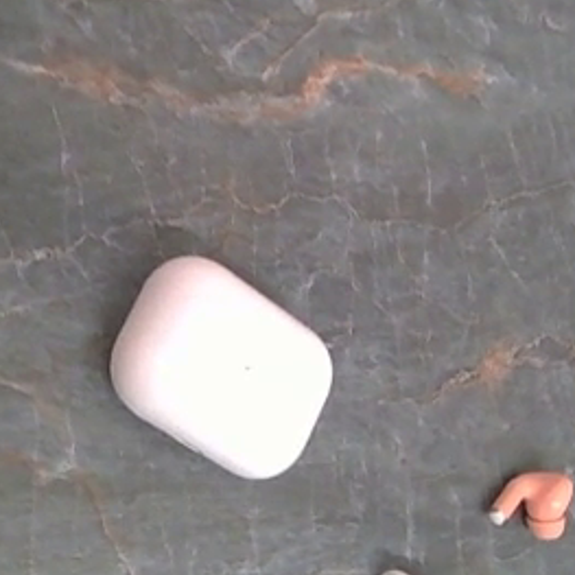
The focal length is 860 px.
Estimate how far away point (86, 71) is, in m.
0.229
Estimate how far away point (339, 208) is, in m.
0.268
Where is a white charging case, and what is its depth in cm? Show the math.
Pixel: (215, 366)
Edges: (132, 312), (313, 423)
Apparent span = √((313 - 132)² + (423 - 312)²) = 212 px
Actual span ≈ 5.7 cm
Distance = focal length × actual span / apparent span = 860 × 5.7 / 212 = 23.1 cm
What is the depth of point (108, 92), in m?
0.232
